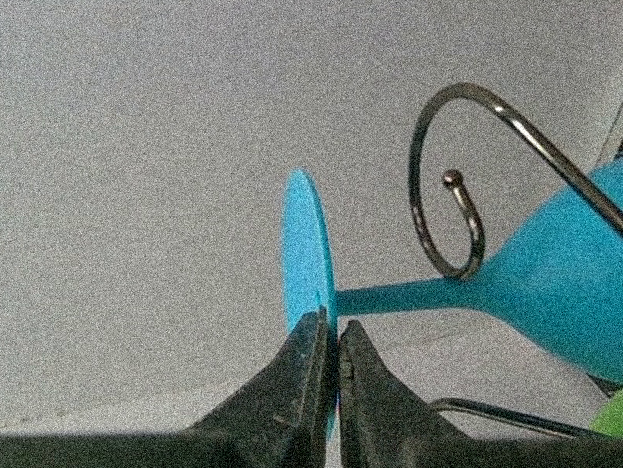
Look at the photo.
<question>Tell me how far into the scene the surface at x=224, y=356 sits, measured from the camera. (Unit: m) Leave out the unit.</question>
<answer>0.566</answer>
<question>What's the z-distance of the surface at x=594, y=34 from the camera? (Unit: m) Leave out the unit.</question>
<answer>0.486</answer>
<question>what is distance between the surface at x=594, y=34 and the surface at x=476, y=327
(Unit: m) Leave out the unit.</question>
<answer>0.321</answer>
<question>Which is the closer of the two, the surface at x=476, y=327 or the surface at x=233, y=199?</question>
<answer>surface at x=233, y=199</answer>
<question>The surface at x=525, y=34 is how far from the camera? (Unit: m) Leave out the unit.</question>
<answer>0.471</answer>
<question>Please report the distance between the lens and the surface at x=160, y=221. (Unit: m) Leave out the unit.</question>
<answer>0.473</answer>
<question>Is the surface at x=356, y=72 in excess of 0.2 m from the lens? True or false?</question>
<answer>True</answer>
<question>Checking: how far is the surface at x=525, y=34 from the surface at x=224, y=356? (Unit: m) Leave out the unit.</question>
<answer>0.377</answer>
